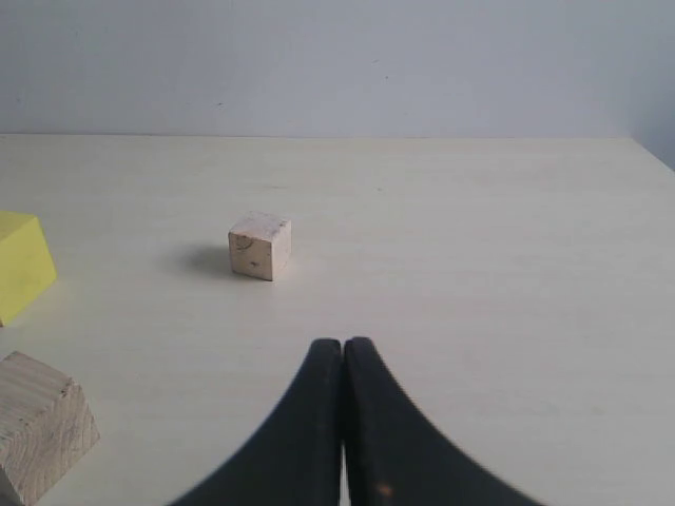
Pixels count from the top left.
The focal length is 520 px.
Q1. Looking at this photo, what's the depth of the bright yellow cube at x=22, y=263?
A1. 39.4 centimetres

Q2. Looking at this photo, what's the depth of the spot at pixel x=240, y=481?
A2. 6.6 centimetres

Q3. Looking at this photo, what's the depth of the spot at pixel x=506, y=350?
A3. 37.6 centimetres

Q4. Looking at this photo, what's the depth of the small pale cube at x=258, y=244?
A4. 41.9 centimetres

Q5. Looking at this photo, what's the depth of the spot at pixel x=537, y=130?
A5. 70.1 centimetres

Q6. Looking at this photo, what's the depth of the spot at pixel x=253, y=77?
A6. 64.9 centimetres

